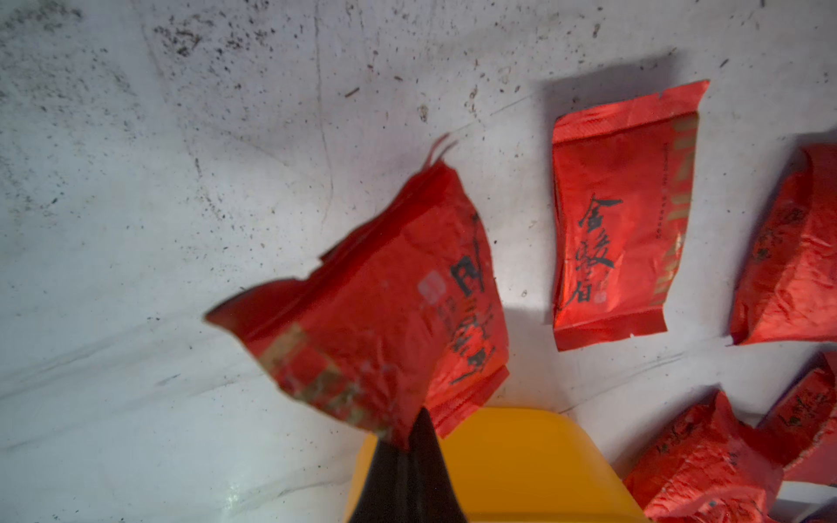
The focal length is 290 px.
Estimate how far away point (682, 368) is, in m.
0.171
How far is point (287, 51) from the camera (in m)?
0.109
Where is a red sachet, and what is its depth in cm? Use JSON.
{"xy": [623, 147], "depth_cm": 11.4}
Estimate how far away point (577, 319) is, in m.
0.147
